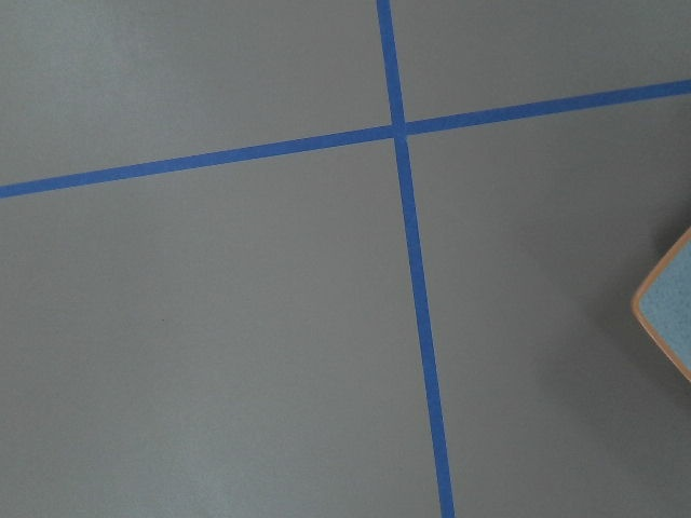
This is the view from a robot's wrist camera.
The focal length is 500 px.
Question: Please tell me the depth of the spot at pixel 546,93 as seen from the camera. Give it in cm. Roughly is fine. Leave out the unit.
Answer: 37

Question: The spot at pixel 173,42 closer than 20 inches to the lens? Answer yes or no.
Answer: yes

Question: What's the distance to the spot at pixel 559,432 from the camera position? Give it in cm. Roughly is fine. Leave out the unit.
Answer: 37

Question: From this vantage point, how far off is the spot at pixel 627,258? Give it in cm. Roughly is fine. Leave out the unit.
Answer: 37

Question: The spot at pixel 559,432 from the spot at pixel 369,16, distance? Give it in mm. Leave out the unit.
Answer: 347

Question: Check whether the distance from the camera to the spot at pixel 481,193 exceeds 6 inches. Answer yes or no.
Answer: yes

